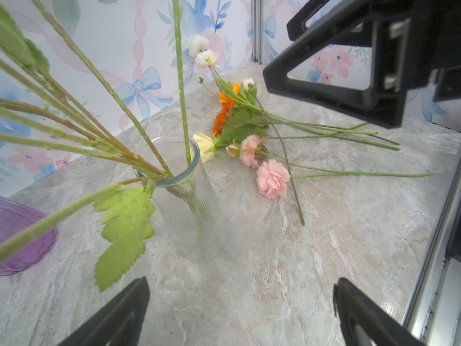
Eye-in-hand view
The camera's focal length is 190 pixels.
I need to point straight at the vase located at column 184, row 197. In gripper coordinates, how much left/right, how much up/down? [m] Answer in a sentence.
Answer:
Shift 0.059 metres to the left and 0.027 metres down.
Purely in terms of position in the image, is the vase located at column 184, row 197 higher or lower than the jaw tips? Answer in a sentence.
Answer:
The vase located at column 184, row 197 is higher in the image.
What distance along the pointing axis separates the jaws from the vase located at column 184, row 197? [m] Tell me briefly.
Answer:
0.122 metres from the fingertips.
